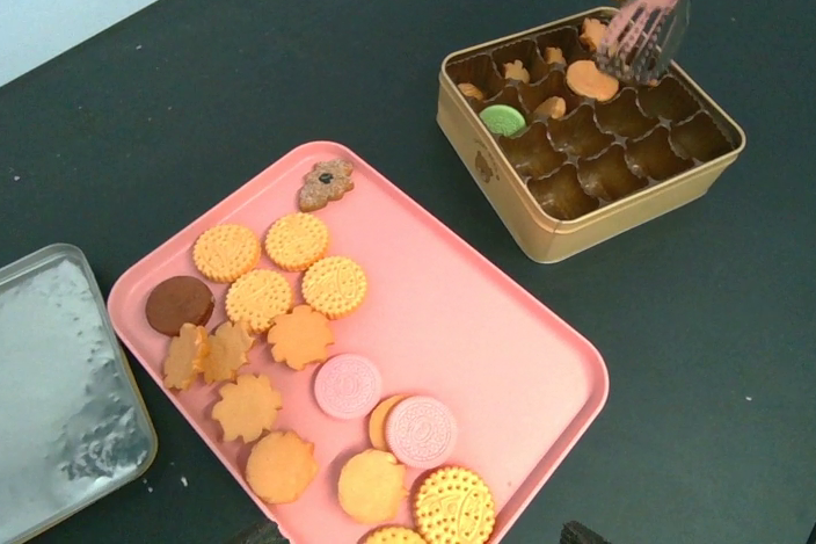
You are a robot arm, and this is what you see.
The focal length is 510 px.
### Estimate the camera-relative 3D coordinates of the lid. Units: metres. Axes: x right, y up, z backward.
-0.243, -0.101, -0.318

